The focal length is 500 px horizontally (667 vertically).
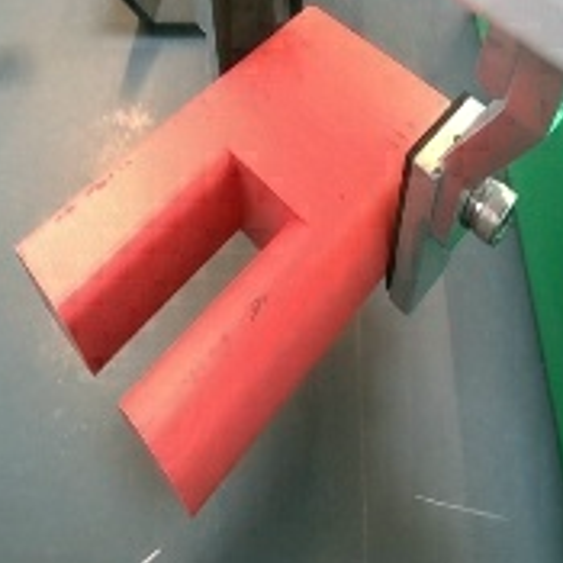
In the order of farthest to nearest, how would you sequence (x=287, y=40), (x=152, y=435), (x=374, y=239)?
(x=287, y=40)
(x=374, y=239)
(x=152, y=435)

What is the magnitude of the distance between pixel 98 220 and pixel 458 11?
228 mm

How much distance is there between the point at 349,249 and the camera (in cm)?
12.1

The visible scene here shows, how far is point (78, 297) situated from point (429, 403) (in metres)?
0.117

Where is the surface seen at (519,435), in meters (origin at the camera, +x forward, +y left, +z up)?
(0.166, -0.081, -0.039)

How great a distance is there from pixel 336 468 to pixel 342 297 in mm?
58

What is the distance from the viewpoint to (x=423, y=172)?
0.110 meters

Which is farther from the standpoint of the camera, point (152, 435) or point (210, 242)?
point (210, 242)

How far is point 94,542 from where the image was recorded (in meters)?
0.157

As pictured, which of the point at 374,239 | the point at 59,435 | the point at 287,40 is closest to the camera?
the point at 374,239

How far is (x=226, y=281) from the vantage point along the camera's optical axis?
0.198 m

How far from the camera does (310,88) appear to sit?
141 mm

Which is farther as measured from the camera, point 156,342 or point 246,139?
point 156,342

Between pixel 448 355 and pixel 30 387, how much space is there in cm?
15.0

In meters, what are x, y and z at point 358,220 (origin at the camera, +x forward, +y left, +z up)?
(0.121, -0.019, 0.011)

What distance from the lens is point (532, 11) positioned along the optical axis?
0.218 feet

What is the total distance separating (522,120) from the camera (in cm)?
9.3

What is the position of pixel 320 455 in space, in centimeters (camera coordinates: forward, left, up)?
(16.6, -1.3, -4.3)

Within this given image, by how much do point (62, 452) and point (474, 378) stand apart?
0.143 meters

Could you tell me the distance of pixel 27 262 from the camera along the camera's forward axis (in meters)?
0.118

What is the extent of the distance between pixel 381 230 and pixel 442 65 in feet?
0.500

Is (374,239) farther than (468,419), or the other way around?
(468,419)

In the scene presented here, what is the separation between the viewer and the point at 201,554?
6.08 inches
